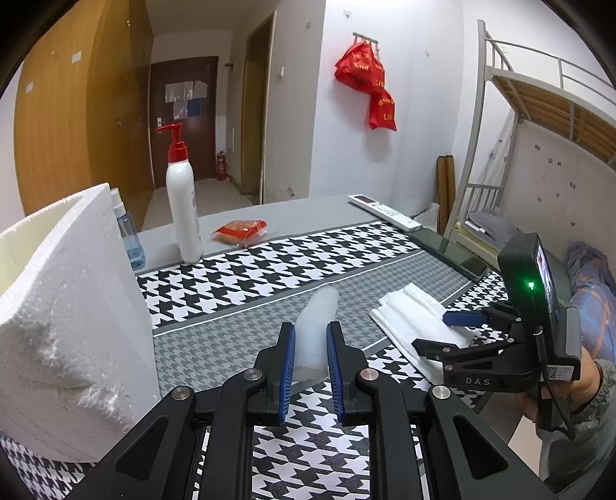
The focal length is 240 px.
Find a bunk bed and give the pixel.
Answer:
(539, 115)

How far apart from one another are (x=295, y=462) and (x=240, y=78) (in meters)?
3.177

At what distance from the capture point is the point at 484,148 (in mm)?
1534

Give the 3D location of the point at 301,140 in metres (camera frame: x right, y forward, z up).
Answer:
(-0.051, 1.329, 0.794)

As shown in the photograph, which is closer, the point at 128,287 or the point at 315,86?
the point at 128,287

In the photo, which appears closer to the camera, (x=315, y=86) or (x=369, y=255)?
(x=369, y=255)

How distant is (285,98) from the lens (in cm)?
135.9

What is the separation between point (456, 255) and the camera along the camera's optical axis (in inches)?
14.97

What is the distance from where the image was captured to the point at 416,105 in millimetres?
1384

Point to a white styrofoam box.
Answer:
[65,307]

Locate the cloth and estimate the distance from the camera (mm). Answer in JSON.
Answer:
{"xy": [412, 315], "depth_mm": 265}

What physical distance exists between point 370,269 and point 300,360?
9.90 inches

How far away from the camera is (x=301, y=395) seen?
183 mm

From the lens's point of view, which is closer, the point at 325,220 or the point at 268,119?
the point at 325,220

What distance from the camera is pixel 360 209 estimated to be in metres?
0.538

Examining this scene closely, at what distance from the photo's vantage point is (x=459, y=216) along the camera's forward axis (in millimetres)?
1326

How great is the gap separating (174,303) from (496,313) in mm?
370

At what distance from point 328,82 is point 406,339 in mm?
1384

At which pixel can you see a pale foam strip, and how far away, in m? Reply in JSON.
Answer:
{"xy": [317, 327], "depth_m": 0.127}

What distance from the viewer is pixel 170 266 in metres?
0.313

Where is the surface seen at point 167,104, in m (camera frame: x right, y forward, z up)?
(-2.071, 2.360, 2.376)
